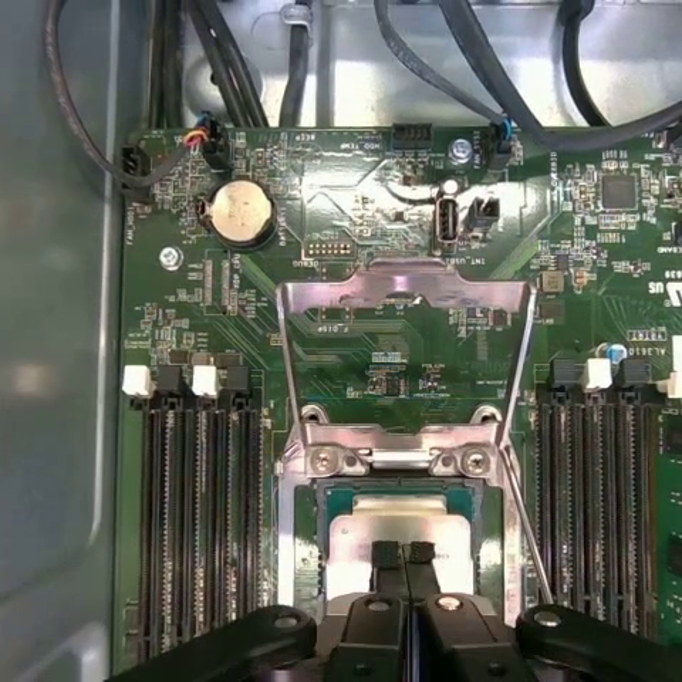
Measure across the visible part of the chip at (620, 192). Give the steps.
Physical span ≈ 1.2 cm
Opposite edges: (601, 192), (637, 192)
Apparent span = 637 − 601 = 36 px
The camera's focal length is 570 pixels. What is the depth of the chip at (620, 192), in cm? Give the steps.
Depth = focal length × physical span ÷ apparent span = 570 × 1.2 ÷ 36 = 19.0 cm
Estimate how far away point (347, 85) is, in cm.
20.1
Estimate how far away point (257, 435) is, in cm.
17.8
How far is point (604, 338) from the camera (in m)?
0.180
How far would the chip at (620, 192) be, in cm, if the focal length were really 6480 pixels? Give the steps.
Depth = focal length × physical span ÷ apparent span = 6480 × 1.2 ÷ 36 = 216.0 cm
